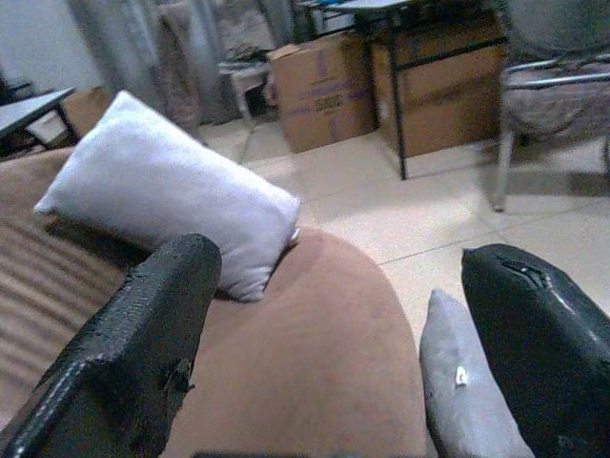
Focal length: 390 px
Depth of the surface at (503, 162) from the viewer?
1274 millimeters
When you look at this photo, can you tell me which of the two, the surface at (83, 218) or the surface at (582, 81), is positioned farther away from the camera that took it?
the surface at (582, 81)
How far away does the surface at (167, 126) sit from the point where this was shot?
698 millimeters
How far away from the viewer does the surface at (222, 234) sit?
655 millimeters
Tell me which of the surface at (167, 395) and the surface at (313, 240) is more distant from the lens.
the surface at (313, 240)
